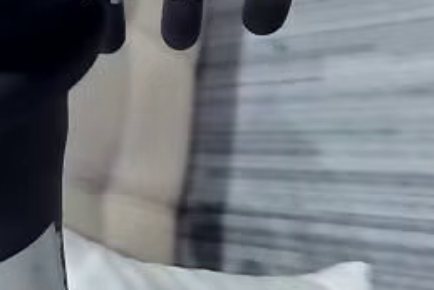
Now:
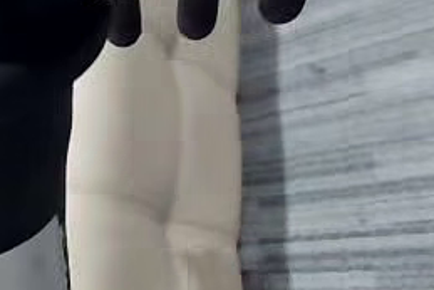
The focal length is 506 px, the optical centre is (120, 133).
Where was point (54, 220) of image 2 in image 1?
on the gripper
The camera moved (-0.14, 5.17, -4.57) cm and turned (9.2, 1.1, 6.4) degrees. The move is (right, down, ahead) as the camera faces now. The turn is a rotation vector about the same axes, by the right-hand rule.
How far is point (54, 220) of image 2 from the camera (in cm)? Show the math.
Match in image 1: it moves with the camera, so can't triangulate
Depth: about 7.4 cm
